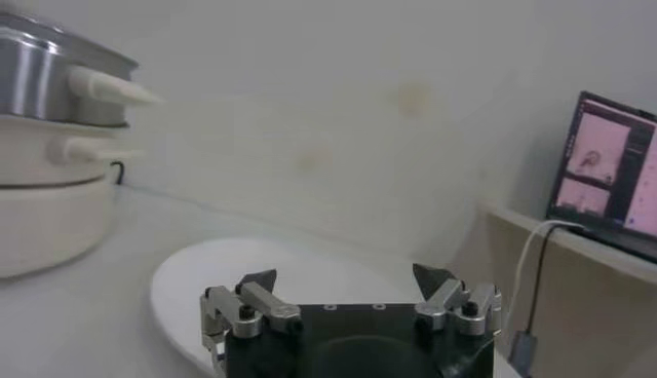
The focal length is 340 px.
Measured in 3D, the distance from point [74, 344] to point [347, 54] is 24 in.
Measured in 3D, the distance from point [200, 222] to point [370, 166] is 14 in.
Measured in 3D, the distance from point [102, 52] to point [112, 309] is 9 in.
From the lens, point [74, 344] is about 10 in away.
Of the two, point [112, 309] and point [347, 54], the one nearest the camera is point [112, 309].
